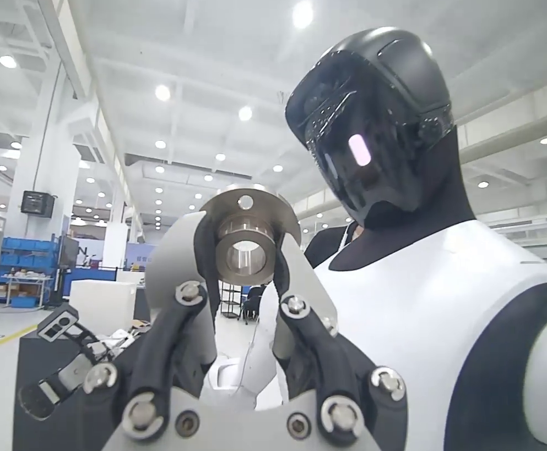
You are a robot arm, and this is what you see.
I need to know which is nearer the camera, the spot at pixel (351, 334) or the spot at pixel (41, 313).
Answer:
the spot at pixel (351, 334)
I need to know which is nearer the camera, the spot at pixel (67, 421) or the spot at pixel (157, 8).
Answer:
the spot at pixel (67, 421)
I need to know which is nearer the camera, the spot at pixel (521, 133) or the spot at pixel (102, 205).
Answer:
the spot at pixel (521, 133)
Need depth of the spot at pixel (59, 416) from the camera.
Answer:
2.9 ft
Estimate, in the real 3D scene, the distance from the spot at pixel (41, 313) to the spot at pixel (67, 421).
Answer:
18.6 ft
